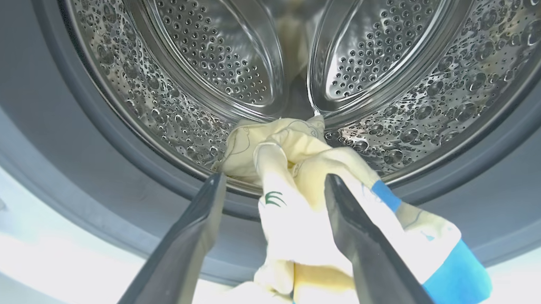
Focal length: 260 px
depth difference (the spot at pixel (248, 225) farther than the spot at pixel (364, 257)) (inches) = 5.8
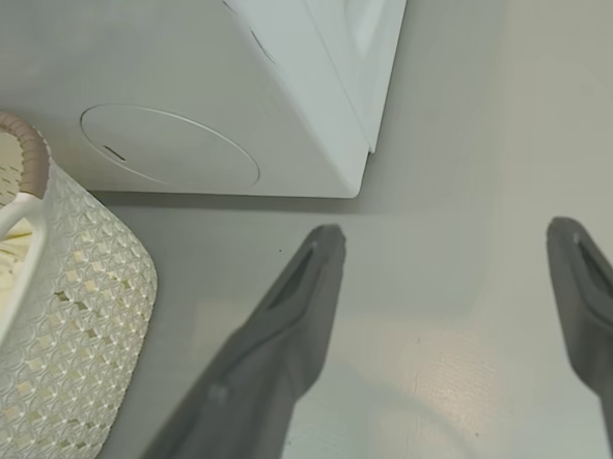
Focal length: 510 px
depth difference (the spot at pixel (182, 256) farther than the basket near (63, 338)) (inches) = 3.9
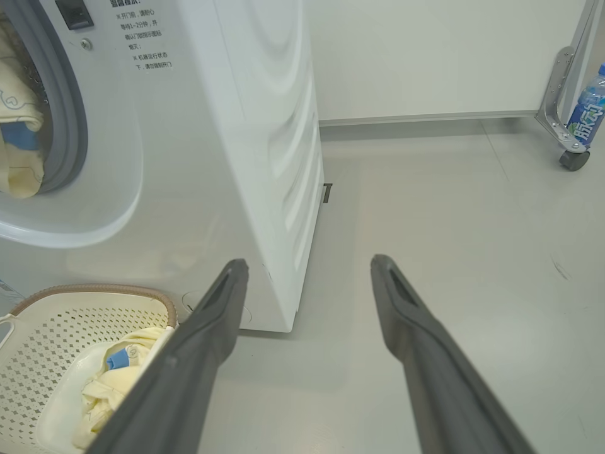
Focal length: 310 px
depth difference (the bottle near (592, 107) farther than the washing machine near (249, 126)) (inches) = 14.1
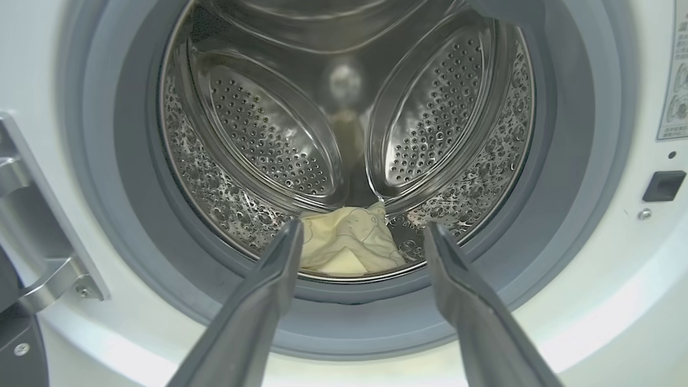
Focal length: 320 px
depth difference (the spot at pixel (130, 165) farther than the spot at pixel (614, 72)) (inches) = 2.0
